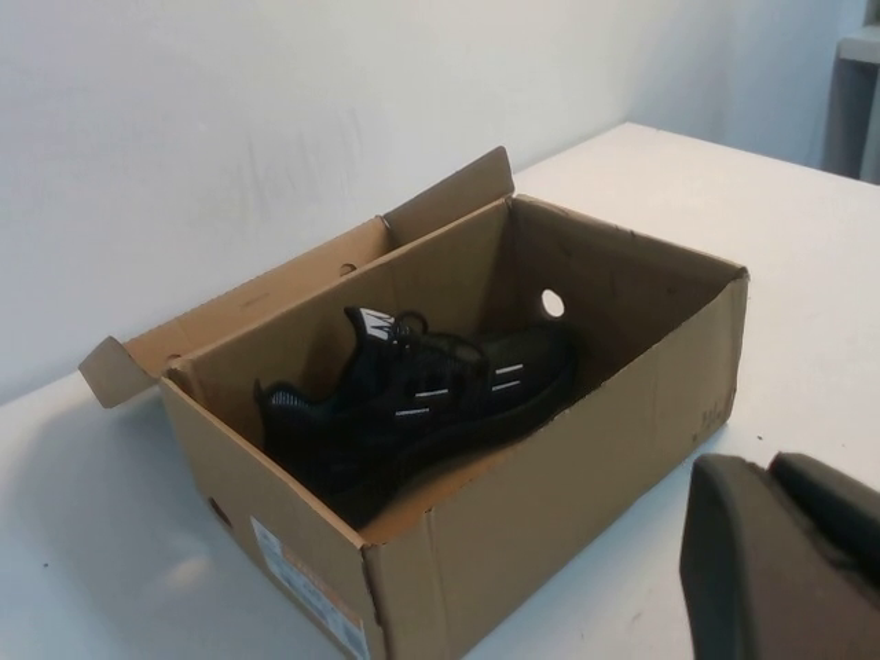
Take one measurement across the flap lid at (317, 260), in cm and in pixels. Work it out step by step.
Real span ≈ 37.9 cm
Opposite edges: (89, 384), (507, 159)
Span in the image = √((507 − 89)² + (384 − 159)²) = 475 px
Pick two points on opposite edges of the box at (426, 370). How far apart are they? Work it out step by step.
Real span ≈ 33.3 cm
Opposite edges: (236, 540), (596, 220)
Span in the image = √((596 − 236)² + (540 − 220)²) = 482 px
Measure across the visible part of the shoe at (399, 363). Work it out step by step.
Real span ≈ 12.0 cm
Opposite edges: (370, 310), (451, 455)
Span in the image = √((451 − 370)² + (455 − 310)²) = 166 px
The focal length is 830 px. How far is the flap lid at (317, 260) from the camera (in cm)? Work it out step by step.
Distance = focal length × real span / span in the image = 830 × 37.9 / 475 = 66.2 cm
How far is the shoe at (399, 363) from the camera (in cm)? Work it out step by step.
Distance = focal length × real span / span in the image = 830 × 12.0 / 166 = 60.0 cm
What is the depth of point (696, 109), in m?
1.155
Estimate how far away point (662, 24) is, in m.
1.036
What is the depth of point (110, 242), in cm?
74.6
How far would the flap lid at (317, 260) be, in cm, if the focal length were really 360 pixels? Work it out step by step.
Distance = focal length × real span / span in the image = 360 × 37.9 / 475 = 28.7 cm
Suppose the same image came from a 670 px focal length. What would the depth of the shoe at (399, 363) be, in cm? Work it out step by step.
Distance = focal length × real span / span in the image = 670 × 12.0 / 166 = 48.4 cm
